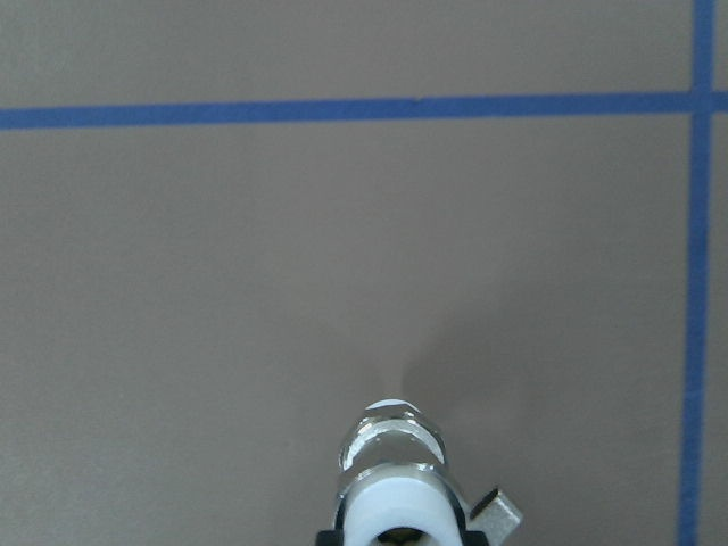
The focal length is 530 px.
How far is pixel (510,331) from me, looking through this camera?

approximately 25.6 cm

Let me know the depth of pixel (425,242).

approximately 25.5 cm

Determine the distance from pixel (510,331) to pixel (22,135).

approximately 25.6 cm

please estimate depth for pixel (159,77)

approximately 25.3 cm

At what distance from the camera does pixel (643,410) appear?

approximately 25.7 cm

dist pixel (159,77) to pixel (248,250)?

approximately 9.3 cm

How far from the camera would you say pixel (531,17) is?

approximately 24.7 cm

